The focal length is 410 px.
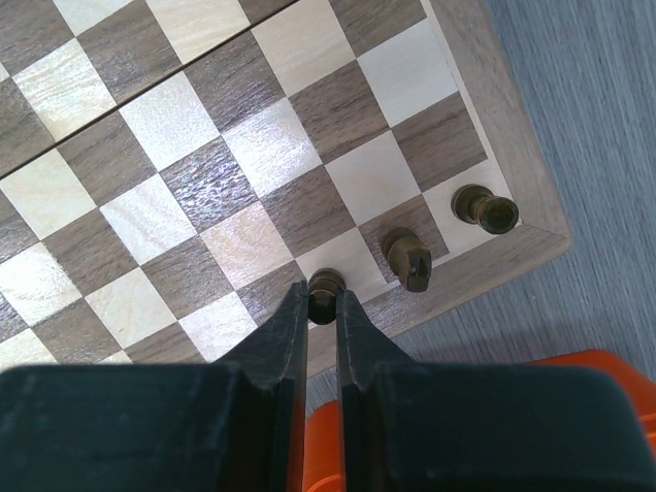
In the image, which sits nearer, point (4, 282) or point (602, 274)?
point (4, 282)

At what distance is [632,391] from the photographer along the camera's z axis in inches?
7.25

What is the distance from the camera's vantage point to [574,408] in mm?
32

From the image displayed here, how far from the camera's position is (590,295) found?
0.209 meters

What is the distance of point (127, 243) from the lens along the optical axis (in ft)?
0.568

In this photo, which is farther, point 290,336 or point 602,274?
point 602,274

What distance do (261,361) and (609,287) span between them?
0.672 ft

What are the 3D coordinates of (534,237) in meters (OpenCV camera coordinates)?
(0.090, -0.004, 0.175)

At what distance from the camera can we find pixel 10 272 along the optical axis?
0.176 meters

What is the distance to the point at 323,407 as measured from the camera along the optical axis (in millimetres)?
222

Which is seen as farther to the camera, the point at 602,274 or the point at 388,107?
the point at 602,274

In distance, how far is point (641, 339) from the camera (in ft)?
0.707

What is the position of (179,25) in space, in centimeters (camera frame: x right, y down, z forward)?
(-5.6, -8.3, 15.2)

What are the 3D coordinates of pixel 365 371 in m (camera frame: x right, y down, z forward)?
(0.007, 0.023, 0.073)

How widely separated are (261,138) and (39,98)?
88 millimetres

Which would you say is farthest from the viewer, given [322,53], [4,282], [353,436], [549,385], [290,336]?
[4,282]

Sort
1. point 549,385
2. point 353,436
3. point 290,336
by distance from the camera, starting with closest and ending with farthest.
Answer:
point 549,385 → point 353,436 → point 290,336

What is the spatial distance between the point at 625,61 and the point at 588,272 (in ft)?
0.330

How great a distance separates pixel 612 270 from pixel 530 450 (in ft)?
0.718

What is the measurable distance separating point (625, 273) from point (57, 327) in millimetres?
279

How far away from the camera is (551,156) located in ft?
0.624

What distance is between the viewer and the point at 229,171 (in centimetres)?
16.6

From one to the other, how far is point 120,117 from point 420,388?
0.168 m
